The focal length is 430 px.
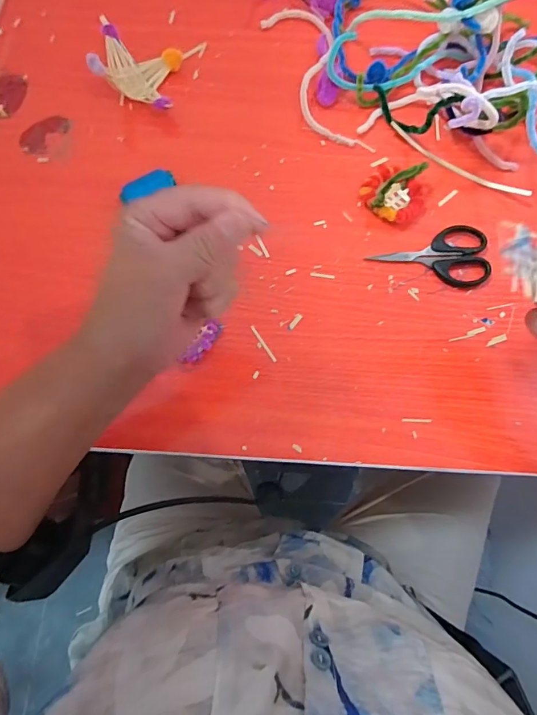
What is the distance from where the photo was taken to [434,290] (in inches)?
16.00

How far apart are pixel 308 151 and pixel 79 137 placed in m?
0.24

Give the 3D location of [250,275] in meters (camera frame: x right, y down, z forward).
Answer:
(-0.017, -0.078, 0.408)

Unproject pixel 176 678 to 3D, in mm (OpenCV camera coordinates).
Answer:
(-46, 161, 214)

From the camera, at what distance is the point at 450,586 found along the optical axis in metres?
0.52

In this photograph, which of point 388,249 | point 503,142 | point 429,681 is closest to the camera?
point 429,681

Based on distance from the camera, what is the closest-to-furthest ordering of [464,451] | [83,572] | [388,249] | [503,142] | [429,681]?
[429,681] → [464,451] → [388,249] → [503,142] → [83,572]

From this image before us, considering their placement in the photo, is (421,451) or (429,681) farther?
(421,451)

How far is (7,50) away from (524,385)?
0.65 m

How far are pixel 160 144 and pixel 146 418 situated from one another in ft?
0.96

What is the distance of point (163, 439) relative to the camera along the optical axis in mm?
367

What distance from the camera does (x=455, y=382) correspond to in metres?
0.39

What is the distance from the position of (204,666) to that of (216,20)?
60.6 centimetres

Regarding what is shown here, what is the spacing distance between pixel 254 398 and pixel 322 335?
0.09 metres

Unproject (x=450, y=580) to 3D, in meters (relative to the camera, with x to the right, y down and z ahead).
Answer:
(0.226, 0.276, 0.527)

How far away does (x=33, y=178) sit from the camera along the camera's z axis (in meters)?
0.44

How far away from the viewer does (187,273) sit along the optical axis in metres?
0.23

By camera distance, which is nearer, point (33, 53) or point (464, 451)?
point (464, 451)

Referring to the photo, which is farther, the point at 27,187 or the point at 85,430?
the point at 27,187

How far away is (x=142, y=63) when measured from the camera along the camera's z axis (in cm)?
45.8

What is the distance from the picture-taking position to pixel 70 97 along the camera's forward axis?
1.498ft

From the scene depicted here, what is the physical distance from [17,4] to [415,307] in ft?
1.86

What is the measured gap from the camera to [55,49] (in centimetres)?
47.2
